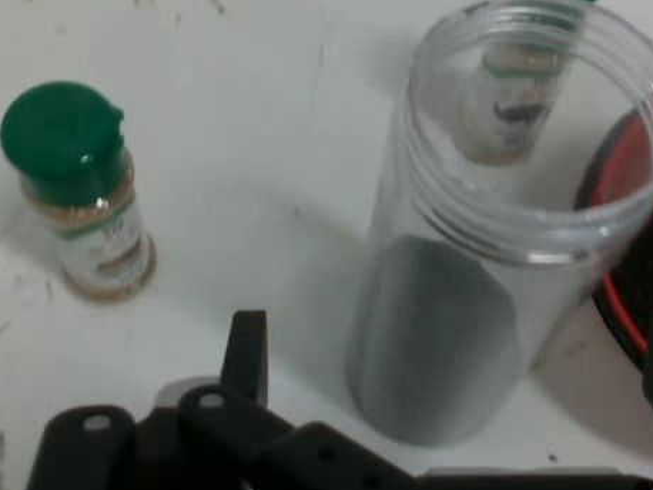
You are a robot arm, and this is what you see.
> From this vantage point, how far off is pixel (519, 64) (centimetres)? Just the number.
20.0
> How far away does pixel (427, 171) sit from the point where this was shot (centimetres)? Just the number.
18.4
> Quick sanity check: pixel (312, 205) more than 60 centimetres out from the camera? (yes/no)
No
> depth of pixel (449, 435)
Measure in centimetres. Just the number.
32.0
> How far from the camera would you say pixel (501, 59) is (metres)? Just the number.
0.198
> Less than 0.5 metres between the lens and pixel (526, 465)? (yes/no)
Yes
